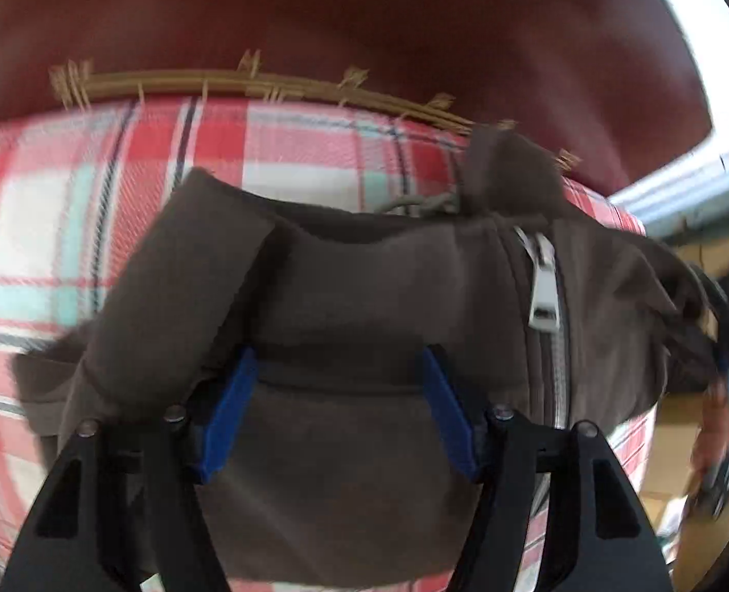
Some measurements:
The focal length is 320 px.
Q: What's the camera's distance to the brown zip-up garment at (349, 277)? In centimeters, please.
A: 13.3 cm
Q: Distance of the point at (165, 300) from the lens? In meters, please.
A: 0.090 m
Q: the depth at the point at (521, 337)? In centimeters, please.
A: 14.7 cm
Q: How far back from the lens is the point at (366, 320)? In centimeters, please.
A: 13.4 cm
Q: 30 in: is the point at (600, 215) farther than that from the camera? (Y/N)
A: N
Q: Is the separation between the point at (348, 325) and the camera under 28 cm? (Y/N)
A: Y
